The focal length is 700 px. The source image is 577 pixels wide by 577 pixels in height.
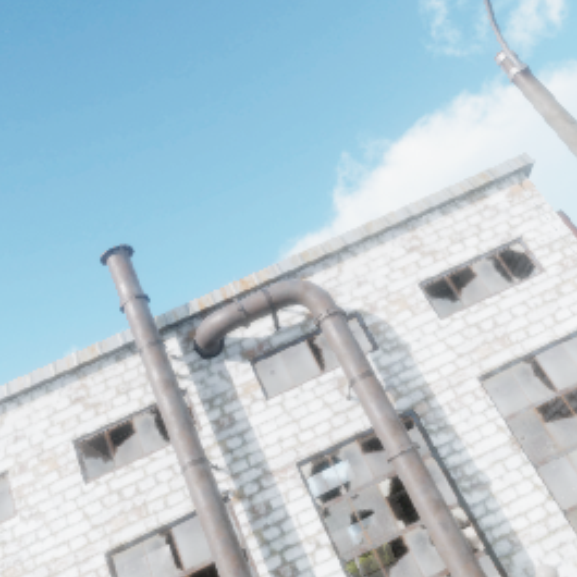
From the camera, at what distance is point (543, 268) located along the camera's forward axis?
57.8 feet

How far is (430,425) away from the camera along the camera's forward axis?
16.2 m

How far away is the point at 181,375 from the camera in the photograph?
16.9 meters

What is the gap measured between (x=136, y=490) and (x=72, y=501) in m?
1.45

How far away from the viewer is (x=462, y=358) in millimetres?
16766

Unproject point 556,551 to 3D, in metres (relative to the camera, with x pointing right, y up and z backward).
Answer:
(5.16, -5.07, -15.18)

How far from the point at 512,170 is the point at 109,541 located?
13.1 metres

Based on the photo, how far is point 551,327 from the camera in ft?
55.6

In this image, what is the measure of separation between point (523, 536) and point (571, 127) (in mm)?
9532

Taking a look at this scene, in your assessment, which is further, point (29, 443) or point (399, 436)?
point (29, 443)

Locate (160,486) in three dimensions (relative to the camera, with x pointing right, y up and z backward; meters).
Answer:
(-2.93, -4.32, -15.96)

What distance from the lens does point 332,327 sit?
1588 cm

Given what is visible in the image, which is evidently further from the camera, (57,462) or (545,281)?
(545,281)

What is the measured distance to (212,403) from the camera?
16618 mm

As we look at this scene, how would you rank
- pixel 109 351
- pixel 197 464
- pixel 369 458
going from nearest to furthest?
1. pixel 197 464
2. pixel 109 351
3. pixel 369 458

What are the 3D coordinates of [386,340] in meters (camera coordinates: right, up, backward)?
(2.21, -1.15, -17.01)

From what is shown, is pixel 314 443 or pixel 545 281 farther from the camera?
pixel 545 281

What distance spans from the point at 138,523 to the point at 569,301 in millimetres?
11002

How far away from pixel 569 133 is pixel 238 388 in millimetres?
10121

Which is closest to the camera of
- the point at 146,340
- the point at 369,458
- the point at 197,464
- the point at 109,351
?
the point at 197,464

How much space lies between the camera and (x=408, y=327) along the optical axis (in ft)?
56.1

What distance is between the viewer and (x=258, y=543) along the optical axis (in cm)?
1545

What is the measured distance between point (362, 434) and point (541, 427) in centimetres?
1104
